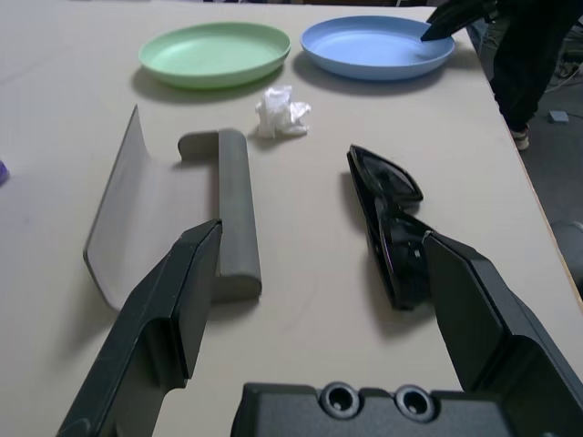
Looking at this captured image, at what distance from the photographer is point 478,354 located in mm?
88

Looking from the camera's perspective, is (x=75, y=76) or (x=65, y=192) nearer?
(x=65, y=192)

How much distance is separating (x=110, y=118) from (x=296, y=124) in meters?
0.201

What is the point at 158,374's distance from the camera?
8.3 centimetres

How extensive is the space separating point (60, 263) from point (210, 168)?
133mm

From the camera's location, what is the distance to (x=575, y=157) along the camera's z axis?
1566 millimetres

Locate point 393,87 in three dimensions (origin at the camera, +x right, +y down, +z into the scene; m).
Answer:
(0.119, -0.155, 0.416)

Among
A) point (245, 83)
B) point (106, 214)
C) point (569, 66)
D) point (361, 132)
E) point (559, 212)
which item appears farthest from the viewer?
point (569, 66)

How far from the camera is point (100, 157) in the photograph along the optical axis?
330mm

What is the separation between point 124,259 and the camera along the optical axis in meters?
0.224

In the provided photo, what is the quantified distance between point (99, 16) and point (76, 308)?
2.091 ft

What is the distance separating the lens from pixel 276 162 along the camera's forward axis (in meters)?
0.317

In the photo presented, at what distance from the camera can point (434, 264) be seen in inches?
4.64

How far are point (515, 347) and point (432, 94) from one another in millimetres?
383

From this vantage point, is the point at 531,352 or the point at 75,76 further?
the point at 75,76

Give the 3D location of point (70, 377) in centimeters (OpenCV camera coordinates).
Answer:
(-11.6, 8.2, 18.6)

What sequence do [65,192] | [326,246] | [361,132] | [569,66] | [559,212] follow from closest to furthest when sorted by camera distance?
[326,246] < [65,192] < [361,132] < [559,212] < [569,66]

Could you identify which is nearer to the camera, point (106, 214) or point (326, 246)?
point (106, 214)

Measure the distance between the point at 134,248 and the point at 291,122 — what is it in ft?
0.596

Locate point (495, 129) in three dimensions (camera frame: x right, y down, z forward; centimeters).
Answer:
(20.0, -8.9, 34.9)

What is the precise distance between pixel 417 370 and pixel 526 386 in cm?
11.7

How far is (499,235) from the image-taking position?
0.251 meters

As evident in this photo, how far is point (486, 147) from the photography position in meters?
0.328
